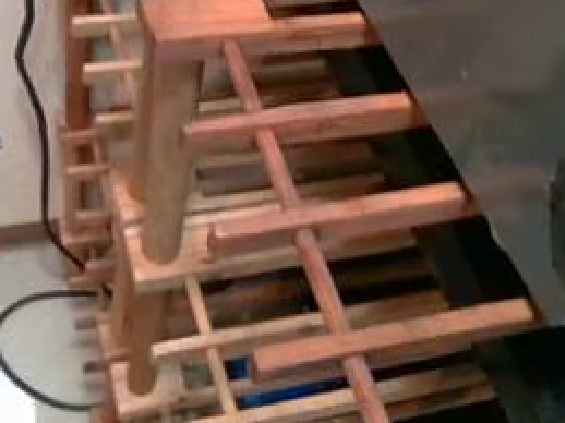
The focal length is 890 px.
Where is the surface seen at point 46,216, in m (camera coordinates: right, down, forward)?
(-0.238, 0.006, 0.887)

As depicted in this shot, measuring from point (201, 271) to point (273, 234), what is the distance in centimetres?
18.8

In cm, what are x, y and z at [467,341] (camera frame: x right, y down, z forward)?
(6.0, 4.2, 30.4)

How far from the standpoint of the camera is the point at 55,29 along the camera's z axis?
0.676m

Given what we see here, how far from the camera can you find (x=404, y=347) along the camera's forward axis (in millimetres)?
293

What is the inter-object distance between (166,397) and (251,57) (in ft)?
1.078

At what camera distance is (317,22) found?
366 millimetres

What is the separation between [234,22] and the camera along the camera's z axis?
1.165 feet

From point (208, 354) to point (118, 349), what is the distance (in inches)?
7.14

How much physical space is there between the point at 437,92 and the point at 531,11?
2.57 inches

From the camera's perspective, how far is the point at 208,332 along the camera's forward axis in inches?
18.89

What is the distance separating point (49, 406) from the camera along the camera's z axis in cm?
87.9

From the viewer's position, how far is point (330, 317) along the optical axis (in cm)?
29.4

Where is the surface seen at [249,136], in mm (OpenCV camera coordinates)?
(-13, -28, 333)

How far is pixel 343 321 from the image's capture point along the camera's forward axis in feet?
0.961

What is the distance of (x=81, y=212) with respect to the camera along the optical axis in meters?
0.839

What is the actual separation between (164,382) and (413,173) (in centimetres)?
32.9
